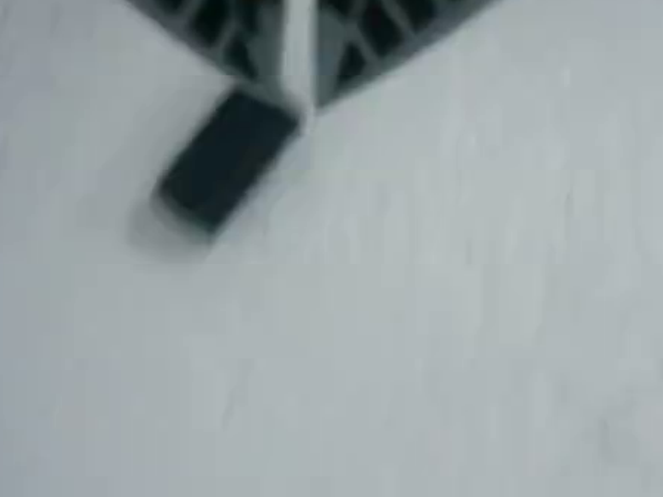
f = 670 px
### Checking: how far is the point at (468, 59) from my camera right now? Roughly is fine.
292 millimetres

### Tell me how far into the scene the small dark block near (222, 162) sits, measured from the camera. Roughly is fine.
288 millimetres

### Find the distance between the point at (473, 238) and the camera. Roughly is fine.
298 millimetres

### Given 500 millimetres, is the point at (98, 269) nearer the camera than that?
Yes

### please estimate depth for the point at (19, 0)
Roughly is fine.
314 millimetres

